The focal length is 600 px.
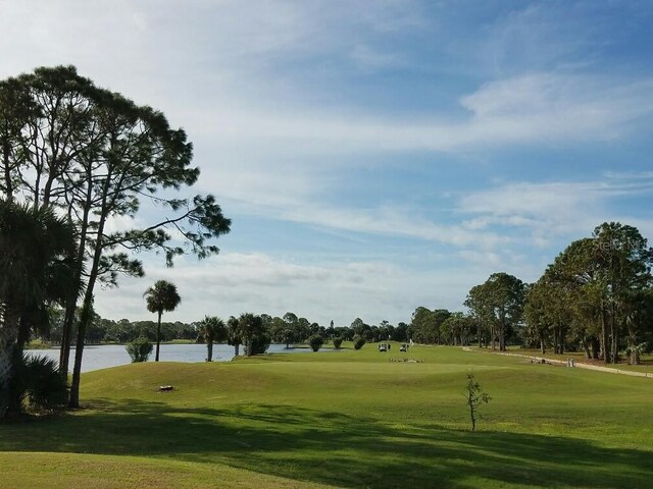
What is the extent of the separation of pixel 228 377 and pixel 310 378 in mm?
5848

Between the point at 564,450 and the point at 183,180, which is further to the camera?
the point at 183,180

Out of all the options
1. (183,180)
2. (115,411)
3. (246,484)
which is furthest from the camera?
(183,180)

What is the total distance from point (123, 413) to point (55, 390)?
9.91ft

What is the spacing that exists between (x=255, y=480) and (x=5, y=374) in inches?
603

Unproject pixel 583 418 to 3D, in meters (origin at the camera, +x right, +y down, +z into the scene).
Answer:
(11.31, 7.67, 26.61)

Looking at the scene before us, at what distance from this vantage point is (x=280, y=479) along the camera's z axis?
12.5 metres

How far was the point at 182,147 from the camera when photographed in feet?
107

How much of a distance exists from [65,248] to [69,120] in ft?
30.6

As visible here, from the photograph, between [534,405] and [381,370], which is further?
[381,370]

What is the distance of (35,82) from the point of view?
2800cm

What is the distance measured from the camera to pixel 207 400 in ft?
111

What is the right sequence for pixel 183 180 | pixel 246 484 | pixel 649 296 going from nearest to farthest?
pixel 246 484 < pixel 183 180 < pixel 649 296

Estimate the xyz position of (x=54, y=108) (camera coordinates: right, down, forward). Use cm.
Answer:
(-1309, -656, 2908)

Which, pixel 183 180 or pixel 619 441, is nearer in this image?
pixel 619 441

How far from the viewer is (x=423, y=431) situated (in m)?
21.7

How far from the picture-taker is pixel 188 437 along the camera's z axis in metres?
19.4

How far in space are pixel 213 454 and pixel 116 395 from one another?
2306 cm

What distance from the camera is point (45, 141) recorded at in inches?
1189

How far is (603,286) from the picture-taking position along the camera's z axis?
74375 millimetres

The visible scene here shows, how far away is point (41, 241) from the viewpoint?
22.2m

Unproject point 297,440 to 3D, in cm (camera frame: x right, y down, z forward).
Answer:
(-92, 620, 1905)

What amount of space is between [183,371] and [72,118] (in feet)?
69.9
